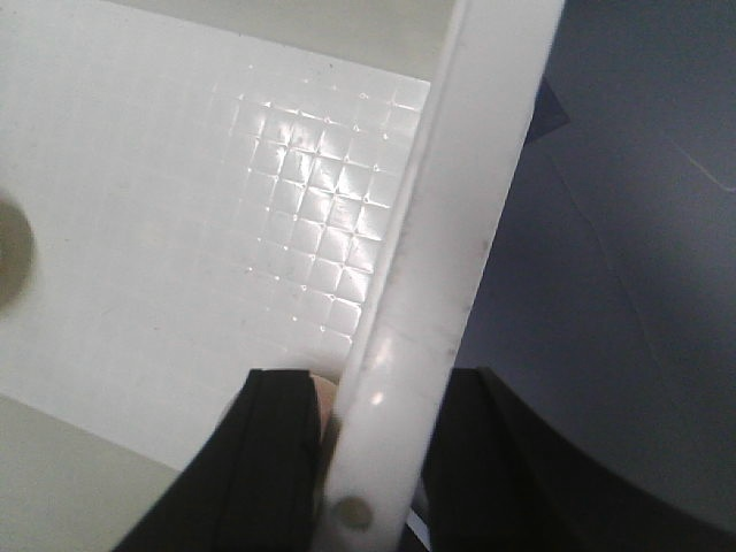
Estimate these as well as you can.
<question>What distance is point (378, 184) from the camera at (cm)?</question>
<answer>31.9 cm</answer>
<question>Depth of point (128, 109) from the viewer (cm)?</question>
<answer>35.1 cm</answer>
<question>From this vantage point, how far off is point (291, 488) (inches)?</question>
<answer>3.0 in</answer>
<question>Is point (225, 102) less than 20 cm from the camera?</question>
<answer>No</answer>
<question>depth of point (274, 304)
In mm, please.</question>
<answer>333 mm</answer>
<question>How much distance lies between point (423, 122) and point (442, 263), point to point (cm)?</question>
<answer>2.3 cm</answer>
